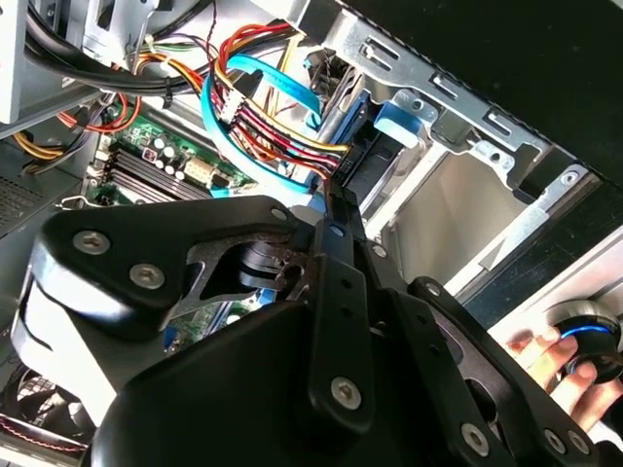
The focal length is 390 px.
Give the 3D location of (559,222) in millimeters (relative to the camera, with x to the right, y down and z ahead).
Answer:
(90, -3, 137)

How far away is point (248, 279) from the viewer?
110 millimetres

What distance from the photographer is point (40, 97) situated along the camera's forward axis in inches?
8.84

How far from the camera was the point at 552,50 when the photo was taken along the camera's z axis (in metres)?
0.11

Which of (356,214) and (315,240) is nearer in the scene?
(315,240)

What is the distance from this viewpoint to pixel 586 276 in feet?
1.16

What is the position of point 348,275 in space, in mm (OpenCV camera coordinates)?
(10, 11, 96)

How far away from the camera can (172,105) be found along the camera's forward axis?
0.31 metres

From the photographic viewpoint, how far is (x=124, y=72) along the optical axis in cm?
23.1

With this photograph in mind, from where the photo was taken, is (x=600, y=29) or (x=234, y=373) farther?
(x=600, y=29)

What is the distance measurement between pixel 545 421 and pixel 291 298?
64 mm

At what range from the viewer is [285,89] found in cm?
18.8

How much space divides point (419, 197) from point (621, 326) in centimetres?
25.3

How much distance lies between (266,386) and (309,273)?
0.04 metres

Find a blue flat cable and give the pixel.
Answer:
[287, 82]

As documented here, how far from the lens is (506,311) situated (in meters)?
0.16

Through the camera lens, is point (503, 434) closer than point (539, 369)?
Yes

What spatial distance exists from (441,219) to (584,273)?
199 mm
